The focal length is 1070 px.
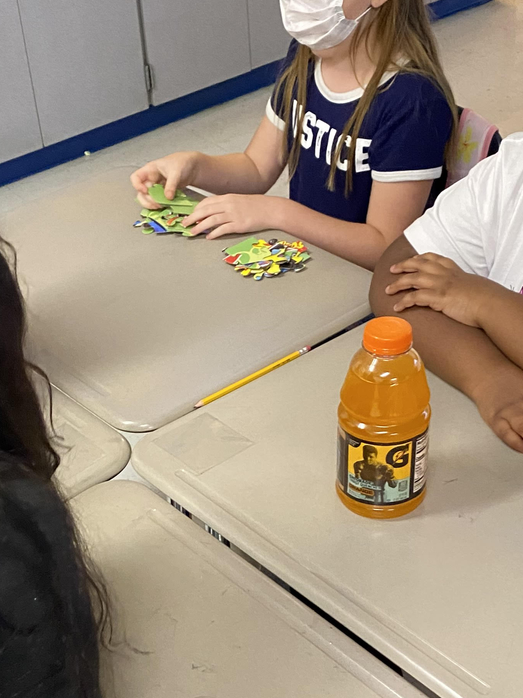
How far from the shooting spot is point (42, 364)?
5.24 ft

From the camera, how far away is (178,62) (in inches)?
158

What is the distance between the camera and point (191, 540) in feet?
4.23

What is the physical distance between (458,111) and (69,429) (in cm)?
98

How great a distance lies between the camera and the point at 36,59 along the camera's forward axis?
12.0 feet

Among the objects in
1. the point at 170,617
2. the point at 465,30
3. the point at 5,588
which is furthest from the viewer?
the point at 465,30

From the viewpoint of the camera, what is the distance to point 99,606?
1.14m

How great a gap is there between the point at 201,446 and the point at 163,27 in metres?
2.81

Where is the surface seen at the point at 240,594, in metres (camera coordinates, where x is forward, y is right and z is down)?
(1.20, -0.02, 0.28)

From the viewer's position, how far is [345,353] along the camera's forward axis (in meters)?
1.59

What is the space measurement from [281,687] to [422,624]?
0.54ft

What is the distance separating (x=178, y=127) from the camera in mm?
4161

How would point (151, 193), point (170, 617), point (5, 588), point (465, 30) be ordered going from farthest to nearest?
point (465, 30), point (151, 193), point (170, 617), point (5, 588)

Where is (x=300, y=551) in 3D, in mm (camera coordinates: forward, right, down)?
(1225, 45, 234)

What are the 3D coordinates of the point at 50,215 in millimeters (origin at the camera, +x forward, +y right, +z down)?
(2022, -398, -247)

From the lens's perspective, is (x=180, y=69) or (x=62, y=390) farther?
(x=180, y=69)

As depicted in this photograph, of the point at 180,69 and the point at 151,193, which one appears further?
the point at 180,69

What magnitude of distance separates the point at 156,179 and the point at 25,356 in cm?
103

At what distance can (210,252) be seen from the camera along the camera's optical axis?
1.87 m

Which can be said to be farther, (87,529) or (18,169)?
(18,169)

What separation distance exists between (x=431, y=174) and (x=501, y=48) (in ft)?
9.26

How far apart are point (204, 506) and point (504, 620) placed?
0.38 meters

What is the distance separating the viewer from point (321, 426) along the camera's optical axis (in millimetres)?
1431
